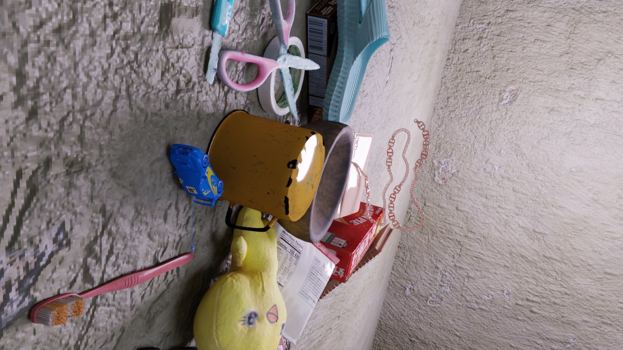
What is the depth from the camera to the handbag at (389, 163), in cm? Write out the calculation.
Opposite edges: (415, 119), (415, 230)
Real size across the line of sight ≈ 18.9 cm
Size in pixels = 230 - 119 = 111 px
Focal length ≈ 450 px
Depth = focal length × real size / size in pixels = 450 × 18.9 / 111 = 76.6 cm
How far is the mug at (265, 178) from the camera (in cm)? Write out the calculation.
Opposite edges: (246, 111), (246, 230)
Real size across the line of sight ≈ 12.5 cm
Size in pixels = 230 - 111 = 119 px
Depth = focal length × real size / size in pixels = 450 × 12.5 / 119 = 47.3 cm
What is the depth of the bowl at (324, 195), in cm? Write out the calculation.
Opposite edges: (333, 121), (302, 240)
Real size across the line of sight ≈ 16.4 cm
Size in pixels = √((333 - 302)² + (240 - 121)²) = 123 px
Depth = focal length × real size / size in pixels = 450 × 16.4 / 123 = 60.0 cm
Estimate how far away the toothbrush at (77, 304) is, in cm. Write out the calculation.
Opposite edges: (29, 313), (192, 259)
Real size across the line of sight ≈ 14.5 cm
Size in pixels = √((192 - 29)² + (313 - 259)²) = 172 px
Depth = focal length × real size / size in pixels = 450 × 14.5 / 172 = 37.9 cm
